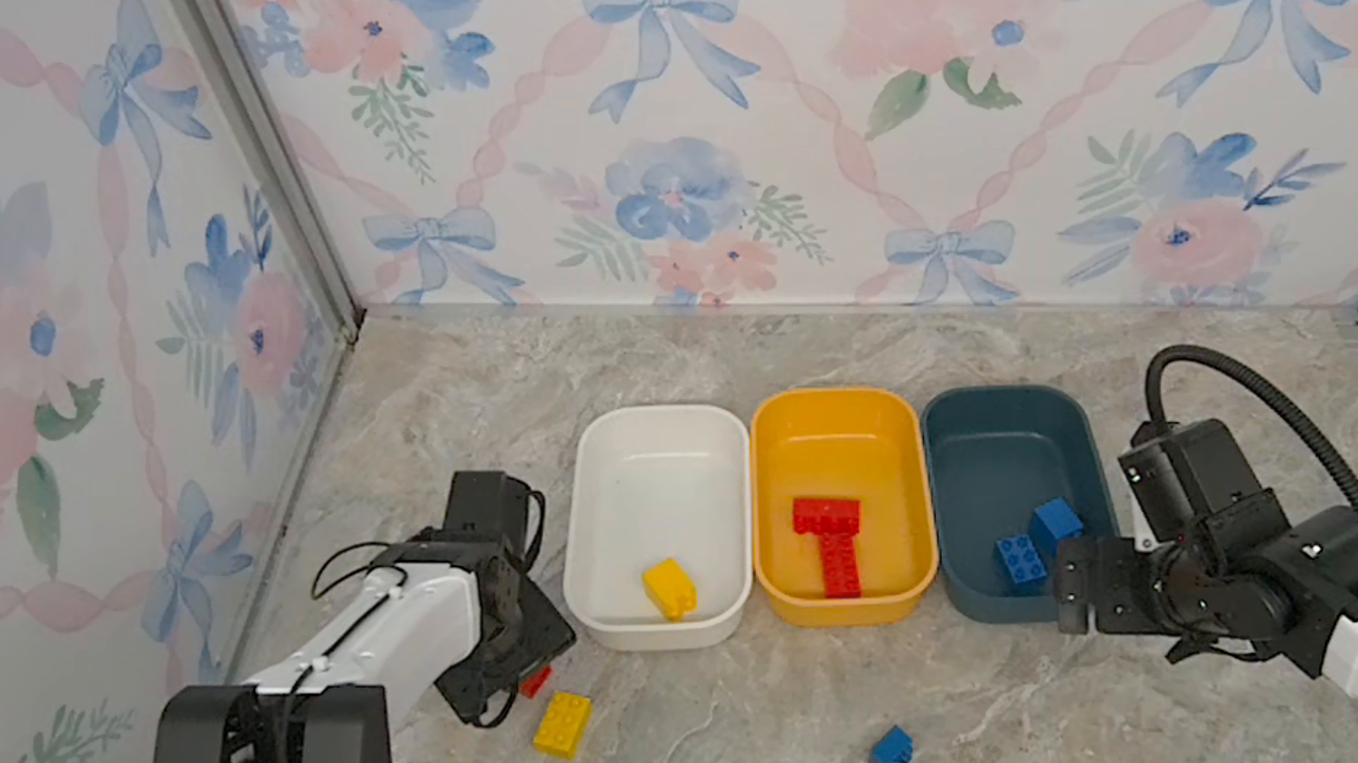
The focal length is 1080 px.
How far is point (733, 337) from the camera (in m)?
1.215
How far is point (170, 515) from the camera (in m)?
0.933
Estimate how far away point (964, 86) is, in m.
1.054
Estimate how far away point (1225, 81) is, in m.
1.050
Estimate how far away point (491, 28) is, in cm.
100.3
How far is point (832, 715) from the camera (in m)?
0.932
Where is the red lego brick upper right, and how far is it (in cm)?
(811, 515), 103.3 cm
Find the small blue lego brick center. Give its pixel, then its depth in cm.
(895, 747), 89.3 cm
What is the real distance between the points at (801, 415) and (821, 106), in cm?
30.7
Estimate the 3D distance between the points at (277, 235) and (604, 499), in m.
0.449
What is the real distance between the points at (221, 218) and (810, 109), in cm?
57.4
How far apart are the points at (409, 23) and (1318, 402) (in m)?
0.991
